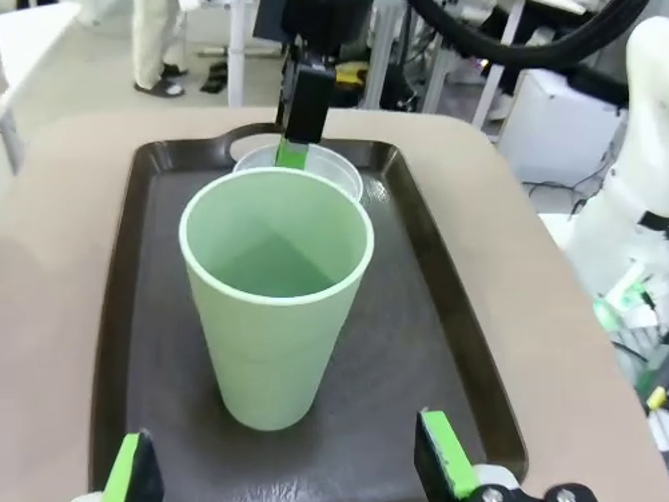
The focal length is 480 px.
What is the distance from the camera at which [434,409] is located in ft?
1.125

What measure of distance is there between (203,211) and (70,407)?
19.1cm

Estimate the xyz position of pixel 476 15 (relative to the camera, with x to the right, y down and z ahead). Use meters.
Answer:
(0.801, -1.340, 2.454)

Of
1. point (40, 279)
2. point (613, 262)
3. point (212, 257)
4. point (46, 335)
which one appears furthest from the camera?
point (613, 262)

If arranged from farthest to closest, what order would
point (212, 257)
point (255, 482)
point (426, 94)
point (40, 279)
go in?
point (426, 94), point (40, 279), point (255, 482), point (212, 257)

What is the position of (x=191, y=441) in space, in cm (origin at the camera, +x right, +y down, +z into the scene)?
(-9.6, 12.7, 29.8)

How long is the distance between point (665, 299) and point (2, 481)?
34.30 inches

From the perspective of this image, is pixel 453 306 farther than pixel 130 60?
No

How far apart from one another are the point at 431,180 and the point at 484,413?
289 mm

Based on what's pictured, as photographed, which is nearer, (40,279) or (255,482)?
(255,482)

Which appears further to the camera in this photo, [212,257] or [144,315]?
[144,315]

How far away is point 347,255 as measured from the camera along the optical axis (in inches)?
9.90

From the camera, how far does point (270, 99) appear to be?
2321 millimetres

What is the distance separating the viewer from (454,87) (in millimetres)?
2710

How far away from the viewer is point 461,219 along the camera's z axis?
19.88 inches

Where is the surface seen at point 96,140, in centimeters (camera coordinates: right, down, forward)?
(-27.9, -13.3, 51.7)

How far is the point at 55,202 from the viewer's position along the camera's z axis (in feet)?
1.436

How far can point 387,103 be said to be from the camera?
2.163 metres

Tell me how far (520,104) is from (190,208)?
2153 millimetres

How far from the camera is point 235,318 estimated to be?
7.88 inches

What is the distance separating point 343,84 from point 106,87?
1.261 meters

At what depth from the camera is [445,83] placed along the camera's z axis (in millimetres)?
2731

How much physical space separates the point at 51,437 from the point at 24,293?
0.140 m
